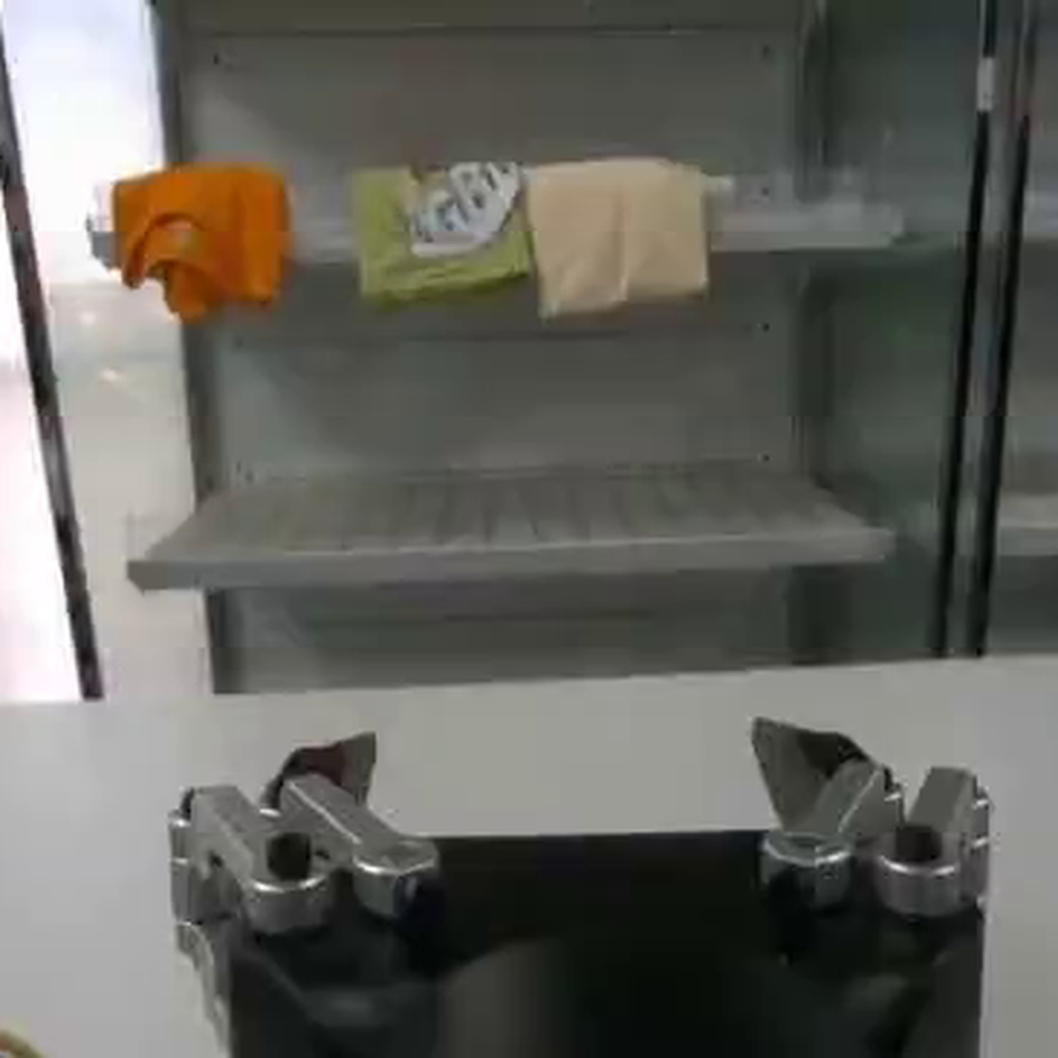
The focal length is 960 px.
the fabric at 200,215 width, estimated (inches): 7
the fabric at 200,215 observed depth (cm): 100
